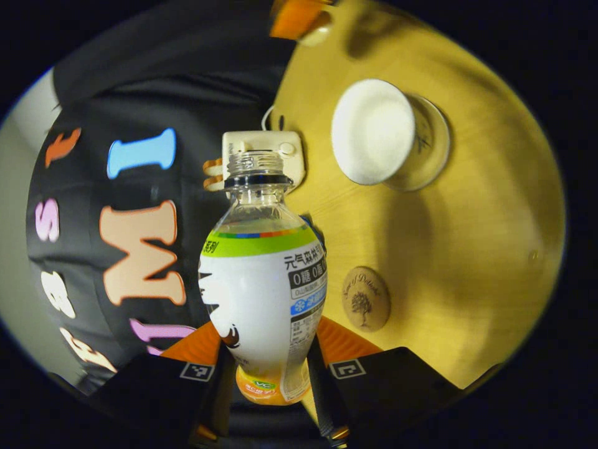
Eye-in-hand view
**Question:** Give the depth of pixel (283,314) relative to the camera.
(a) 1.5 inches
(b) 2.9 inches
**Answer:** b

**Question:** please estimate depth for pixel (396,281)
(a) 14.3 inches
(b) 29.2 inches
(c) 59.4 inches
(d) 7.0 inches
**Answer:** d

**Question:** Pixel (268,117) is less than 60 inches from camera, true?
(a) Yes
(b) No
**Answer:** a

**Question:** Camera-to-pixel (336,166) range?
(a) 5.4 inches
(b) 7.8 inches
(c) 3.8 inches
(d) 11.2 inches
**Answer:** d

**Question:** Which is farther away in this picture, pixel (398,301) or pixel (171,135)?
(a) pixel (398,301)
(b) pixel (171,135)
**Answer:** b

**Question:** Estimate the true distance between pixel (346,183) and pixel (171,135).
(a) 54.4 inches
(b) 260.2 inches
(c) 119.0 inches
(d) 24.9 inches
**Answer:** d

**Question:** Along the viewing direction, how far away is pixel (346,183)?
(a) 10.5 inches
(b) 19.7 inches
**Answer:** a

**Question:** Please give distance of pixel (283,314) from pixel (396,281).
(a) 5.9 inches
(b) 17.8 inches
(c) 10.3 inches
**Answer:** a

